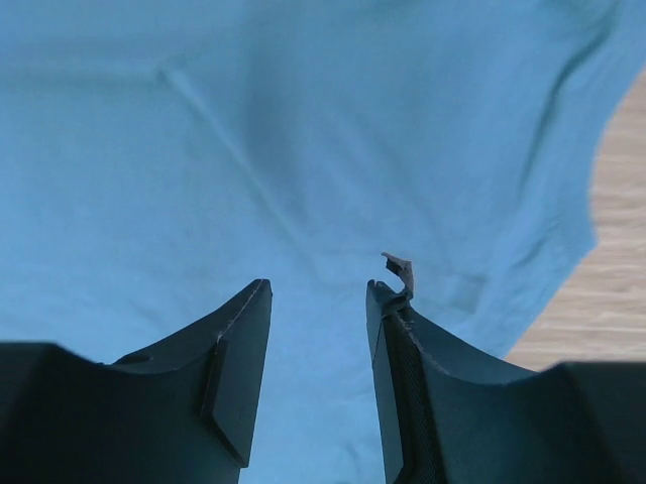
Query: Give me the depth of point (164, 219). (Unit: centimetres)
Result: 25.7 cm
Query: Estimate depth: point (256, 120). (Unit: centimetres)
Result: 23.7 cm
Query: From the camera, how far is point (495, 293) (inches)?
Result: 11.4 in
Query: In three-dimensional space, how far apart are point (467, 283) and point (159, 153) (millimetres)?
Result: 226 mm
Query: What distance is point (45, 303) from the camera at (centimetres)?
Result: 27.7 cm
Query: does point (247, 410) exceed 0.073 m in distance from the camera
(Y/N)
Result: Y
